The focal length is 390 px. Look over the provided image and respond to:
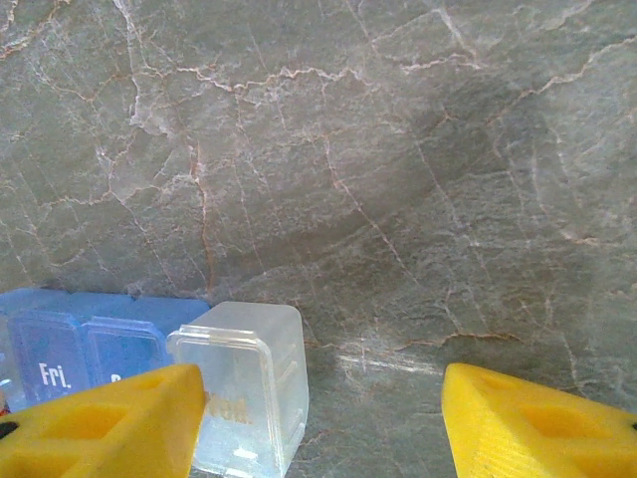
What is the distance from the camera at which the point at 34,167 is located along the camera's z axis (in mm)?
127

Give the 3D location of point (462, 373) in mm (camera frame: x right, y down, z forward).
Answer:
(30, 30, 84)

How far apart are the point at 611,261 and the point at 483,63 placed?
0.048 metres

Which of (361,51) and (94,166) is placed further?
(94,166)

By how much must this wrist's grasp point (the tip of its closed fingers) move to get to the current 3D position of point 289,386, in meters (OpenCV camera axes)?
(-0.009, 0.003, 0.005)

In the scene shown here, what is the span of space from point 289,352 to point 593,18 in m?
0.095

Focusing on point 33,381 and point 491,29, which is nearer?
point 491,29

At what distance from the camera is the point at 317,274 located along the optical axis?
0.102 meters

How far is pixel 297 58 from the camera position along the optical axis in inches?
3.55

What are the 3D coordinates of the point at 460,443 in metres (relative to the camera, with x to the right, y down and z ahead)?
(0.030, 0.045, 0.084)

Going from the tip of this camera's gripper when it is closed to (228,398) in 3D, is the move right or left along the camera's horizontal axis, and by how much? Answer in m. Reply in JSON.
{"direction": "left", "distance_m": 0.023}

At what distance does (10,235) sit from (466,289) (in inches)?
6.07

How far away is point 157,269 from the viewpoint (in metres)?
0.120

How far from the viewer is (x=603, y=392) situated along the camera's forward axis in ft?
0.282

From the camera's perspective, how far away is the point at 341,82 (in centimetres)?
8.8

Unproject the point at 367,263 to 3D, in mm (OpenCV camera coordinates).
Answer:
(11, 7, 97)

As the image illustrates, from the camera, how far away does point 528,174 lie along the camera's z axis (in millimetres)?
80

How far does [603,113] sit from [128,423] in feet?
0.335

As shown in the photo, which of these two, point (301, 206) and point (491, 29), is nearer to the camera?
point (491, 29)

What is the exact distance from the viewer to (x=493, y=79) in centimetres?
7.8

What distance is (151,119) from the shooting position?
10.7 centimetres

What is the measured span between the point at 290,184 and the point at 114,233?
0.063m

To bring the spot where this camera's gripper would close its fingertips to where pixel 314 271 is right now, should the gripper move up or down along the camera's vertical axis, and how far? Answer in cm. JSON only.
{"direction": "up", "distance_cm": 2.6}

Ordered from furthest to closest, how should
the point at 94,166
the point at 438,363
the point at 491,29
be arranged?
1. the point at 94,166
2. the point at 438,363
3. the point at 491,29

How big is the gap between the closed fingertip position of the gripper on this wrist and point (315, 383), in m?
0.019

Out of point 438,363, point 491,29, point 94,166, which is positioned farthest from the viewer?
point 94,166
